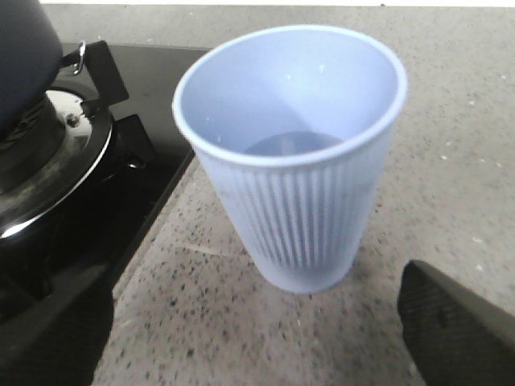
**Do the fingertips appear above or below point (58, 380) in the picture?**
In the picture, the fingertips are above point (58, 380).

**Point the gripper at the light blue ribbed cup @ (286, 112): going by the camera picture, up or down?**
I'd say up.

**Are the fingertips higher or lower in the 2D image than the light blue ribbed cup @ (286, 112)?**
The fingertips are lower in the 2D image.

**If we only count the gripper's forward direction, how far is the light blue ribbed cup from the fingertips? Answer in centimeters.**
8.5 centimeters in the pointing direction.

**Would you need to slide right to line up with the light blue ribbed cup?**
Yes.

